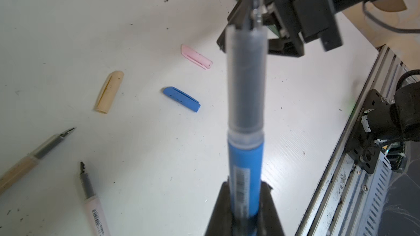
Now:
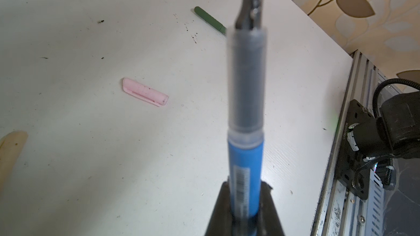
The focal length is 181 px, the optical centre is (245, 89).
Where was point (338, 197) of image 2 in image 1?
[345, 166]
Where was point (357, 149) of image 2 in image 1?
[369, 130]
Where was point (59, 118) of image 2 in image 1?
[141, 67]
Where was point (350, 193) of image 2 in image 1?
[357, 165]
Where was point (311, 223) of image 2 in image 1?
[318, 180]
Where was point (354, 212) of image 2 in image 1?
[358, 181]
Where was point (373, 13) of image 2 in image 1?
[405, 8]
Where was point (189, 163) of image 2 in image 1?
[225, 114]
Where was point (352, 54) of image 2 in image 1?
[379, 48]
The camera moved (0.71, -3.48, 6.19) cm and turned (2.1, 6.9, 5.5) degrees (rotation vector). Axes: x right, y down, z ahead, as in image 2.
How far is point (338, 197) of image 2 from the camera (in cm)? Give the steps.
In image 1: (345, 166)
Lens distortion: small, but non-square pixels can throw off triangulation
Depth by eye ≈ 30.7 cm
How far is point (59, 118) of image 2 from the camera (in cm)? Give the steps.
In image 1: (141, 67)
Lens distortion: small
With the camera's turn undone = (141, 67) rotated by (-2.1, -6.9, -5.5) degrees = (109, 84)
Shift in x = 109 - 59 = 50 px
Pixels from centre = 109 - 245 = -136 px
Depth = (focal length × move right - pixels from centre × move ahead) / shift = (181 × 0.71 - (-136) × 6.19) / 50 = (128.51 - (-841.84)) / 50 = 970.35 / 50 = 19.4 cm
